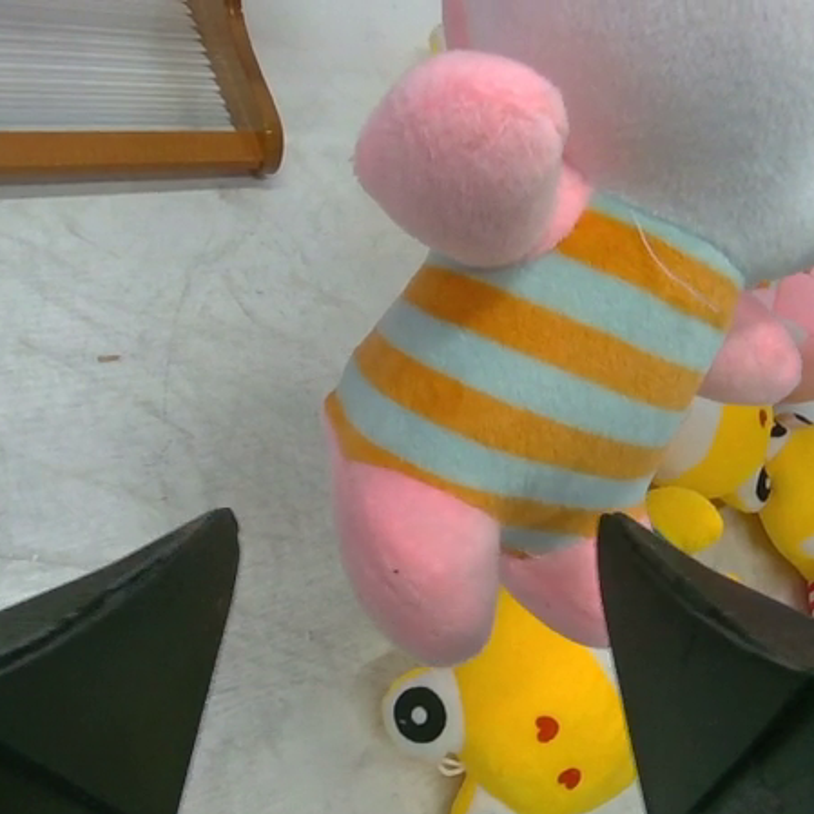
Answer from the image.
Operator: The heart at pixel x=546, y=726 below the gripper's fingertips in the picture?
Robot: Yes.
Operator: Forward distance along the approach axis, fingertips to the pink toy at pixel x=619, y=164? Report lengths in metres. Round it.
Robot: About 0.04 m.
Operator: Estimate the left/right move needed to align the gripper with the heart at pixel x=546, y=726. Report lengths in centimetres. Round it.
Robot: Maybe 5 cm to the right.
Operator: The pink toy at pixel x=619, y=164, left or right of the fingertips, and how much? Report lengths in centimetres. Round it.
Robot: My estimate is 4 cm to the right.
